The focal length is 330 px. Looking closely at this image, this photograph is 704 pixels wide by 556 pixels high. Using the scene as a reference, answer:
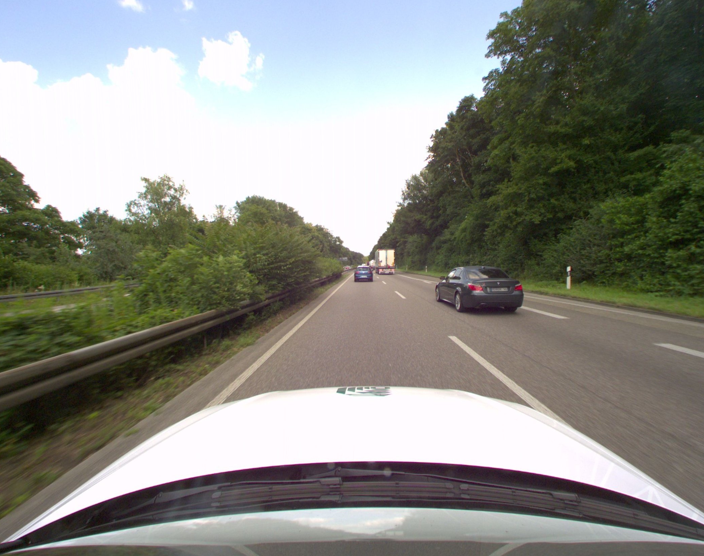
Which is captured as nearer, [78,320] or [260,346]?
[78,320]

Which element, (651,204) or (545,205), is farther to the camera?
(545,205)

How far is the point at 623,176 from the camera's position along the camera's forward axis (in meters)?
17.2

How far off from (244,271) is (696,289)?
13844 millimetres

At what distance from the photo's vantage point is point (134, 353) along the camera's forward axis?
4.08 m

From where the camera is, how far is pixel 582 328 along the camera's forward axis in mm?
7451

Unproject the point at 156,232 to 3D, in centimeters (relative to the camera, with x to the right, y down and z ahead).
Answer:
(-2151, -506, 3628)

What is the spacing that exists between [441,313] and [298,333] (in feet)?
15.2

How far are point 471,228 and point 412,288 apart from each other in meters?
13.2

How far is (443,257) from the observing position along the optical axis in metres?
46.3

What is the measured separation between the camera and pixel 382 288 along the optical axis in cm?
2112

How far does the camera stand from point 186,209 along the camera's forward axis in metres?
36.9

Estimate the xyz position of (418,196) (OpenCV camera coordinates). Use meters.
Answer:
(11.43, -13.97, 55.52)

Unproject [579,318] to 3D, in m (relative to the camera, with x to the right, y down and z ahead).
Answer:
(6.12, 1.05, 8.68)

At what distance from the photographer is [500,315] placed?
371 inches

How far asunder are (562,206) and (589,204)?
149cm

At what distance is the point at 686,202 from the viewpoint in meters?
10.9

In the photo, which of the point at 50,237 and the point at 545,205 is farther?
the point at 50,237

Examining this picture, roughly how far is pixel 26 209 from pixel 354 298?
38.5 m

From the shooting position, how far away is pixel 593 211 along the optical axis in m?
17.1

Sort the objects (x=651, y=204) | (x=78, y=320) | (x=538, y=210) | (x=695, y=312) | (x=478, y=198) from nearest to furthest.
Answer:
1. (x=78, y=320)
2. (x=695, y=312)
3. (x=651, y=204)
4. (x=538, y=210)
5. (x=478, y=198)

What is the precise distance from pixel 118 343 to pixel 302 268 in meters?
7.95

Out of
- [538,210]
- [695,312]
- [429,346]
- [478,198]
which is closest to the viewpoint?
[429,346]
